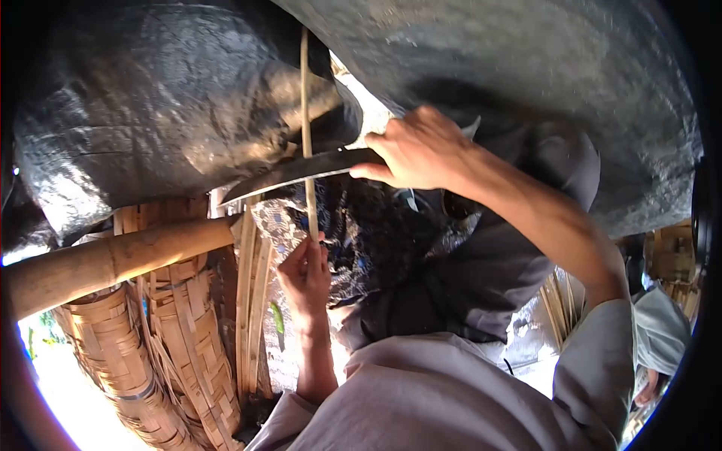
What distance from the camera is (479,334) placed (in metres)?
0.330

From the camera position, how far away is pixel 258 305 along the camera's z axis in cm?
59.5

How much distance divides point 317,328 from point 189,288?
1.491 ft

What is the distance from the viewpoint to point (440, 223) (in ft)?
1.608

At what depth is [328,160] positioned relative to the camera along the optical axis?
0.983ft

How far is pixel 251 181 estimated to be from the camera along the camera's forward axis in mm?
334

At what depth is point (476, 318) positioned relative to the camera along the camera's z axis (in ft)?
1.069

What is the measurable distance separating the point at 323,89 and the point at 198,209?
0.468 meters

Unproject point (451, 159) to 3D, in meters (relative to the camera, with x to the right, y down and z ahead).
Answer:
(0.090, -0.054, 0.203)

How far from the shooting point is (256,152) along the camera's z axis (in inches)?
17.52

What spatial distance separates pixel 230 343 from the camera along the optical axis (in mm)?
679

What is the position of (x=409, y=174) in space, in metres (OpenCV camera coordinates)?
(0.055, -0.043, 0.234)

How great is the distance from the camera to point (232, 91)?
0.284 metres

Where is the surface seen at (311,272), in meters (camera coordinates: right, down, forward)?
(-0.056, 0.071, 0.279)

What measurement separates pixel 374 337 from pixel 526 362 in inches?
21.61
